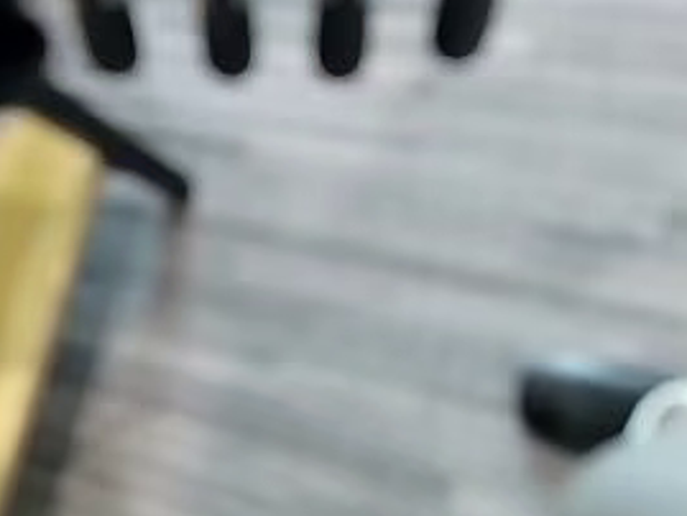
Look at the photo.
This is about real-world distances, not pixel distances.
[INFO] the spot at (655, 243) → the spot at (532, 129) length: 119 millimeters
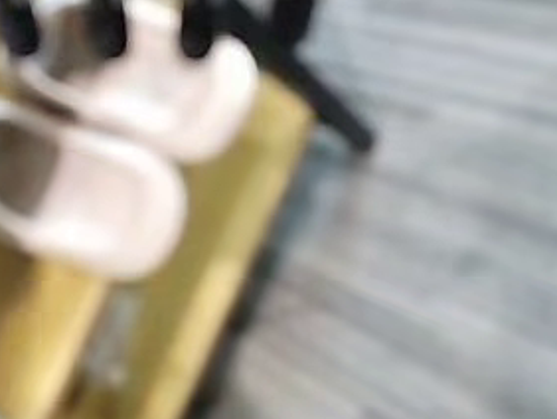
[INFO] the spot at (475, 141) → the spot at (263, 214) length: 215 millimeters
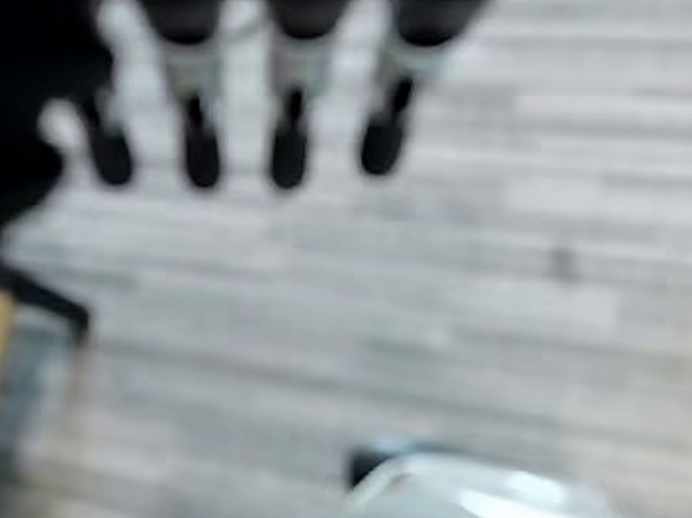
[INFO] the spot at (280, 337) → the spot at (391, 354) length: 108 millimeters
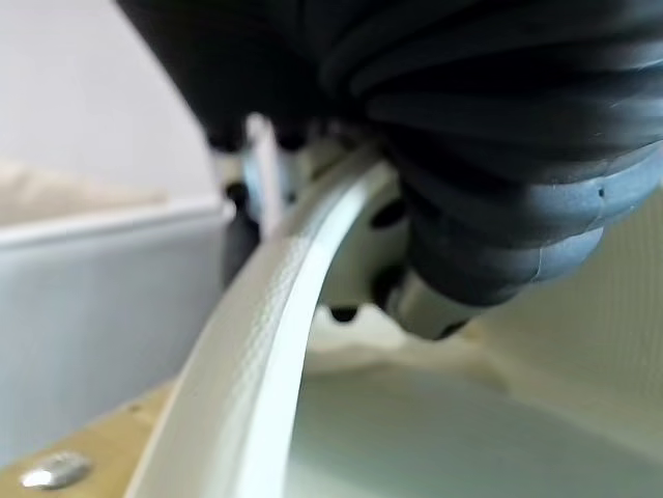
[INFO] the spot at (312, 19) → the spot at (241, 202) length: 70 millimeters
